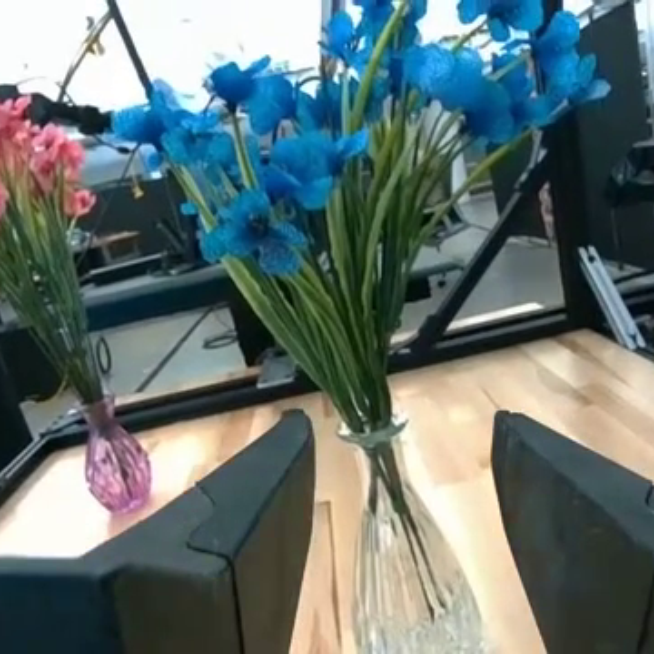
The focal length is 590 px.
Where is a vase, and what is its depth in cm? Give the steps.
Location: (118, 475)
Opposite edges: (112, 398), (121, 512)
Span in pixels = sqrt((121 - 112)^2 + (512 - 398)^2) = 114 px
Real span: about 10.9 cm
Distance = focal length * real span / span in pixels = 590 * 10.9 / 114 = 56.4 cm
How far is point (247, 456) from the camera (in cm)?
8.5
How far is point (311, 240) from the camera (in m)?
0.241
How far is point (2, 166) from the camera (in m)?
0.478
